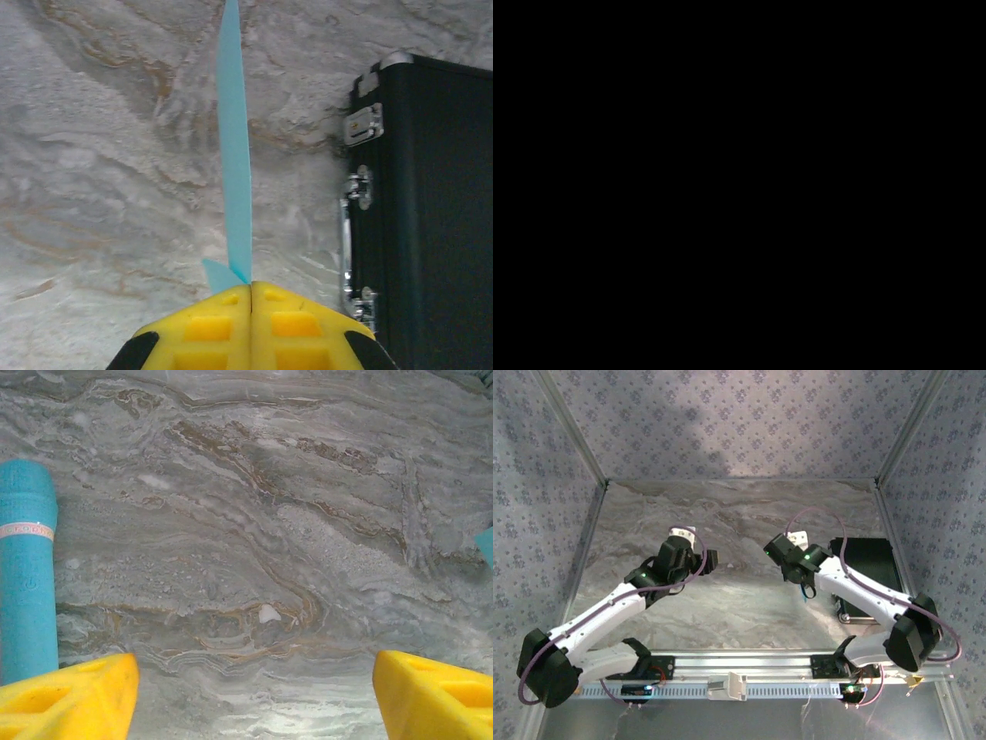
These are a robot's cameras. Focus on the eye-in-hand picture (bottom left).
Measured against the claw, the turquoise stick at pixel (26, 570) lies left.
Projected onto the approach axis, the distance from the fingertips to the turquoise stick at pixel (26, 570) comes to 12.0 cm.
